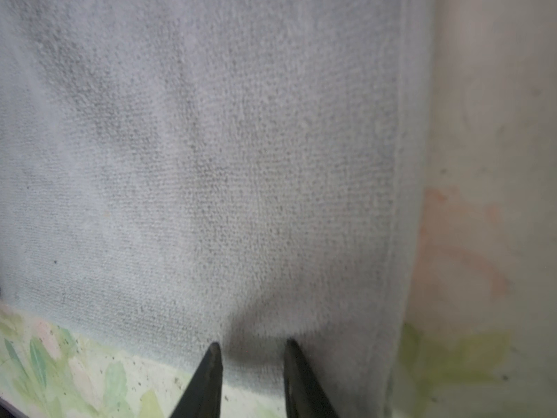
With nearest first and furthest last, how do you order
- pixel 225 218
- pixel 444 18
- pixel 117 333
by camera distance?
pixel 444 18
pixel 225 218
pixel 117 333

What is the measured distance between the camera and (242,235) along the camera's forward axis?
0.09 meters

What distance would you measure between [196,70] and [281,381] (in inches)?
4.61

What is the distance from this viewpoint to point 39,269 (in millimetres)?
130

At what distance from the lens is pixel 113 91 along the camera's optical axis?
0.08m

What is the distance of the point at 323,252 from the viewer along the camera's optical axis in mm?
81

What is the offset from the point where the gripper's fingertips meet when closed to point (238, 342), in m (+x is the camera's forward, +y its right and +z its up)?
(0.007, -0.006, 0.000)

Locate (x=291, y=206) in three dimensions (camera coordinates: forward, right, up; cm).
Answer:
(8.0, 0.4, 0.0)

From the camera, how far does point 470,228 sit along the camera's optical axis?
71 millimetres

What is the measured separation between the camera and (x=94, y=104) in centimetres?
8.7

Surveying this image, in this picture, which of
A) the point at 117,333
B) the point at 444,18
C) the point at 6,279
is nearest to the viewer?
the point at 444,18

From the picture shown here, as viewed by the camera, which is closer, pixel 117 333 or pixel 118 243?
pixel 118 243

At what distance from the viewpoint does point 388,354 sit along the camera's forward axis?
0.269 ft

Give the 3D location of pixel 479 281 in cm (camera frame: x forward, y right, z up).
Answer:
(7.2, 5.6, -1.9)

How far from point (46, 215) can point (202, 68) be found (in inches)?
4.64

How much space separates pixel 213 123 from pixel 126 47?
4.2cm

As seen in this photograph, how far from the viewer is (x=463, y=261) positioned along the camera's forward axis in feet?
0.24

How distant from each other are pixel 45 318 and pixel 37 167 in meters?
0.12

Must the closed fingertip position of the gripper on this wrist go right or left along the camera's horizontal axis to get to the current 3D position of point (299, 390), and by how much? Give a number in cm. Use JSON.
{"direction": "right", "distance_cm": 1.7}

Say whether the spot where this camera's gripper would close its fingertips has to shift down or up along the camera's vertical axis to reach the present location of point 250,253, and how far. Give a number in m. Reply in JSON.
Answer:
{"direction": "up", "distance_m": 0.039}

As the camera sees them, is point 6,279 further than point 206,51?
Yes

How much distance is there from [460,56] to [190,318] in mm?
123

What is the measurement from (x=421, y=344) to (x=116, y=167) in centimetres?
12.7

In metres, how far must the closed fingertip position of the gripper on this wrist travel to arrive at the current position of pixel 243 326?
0.01

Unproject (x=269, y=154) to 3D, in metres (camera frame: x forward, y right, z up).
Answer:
(0.077, -0.003, 0.016)

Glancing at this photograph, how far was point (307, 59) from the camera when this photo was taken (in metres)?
0.07

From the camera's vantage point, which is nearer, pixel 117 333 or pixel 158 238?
pixel 158 238
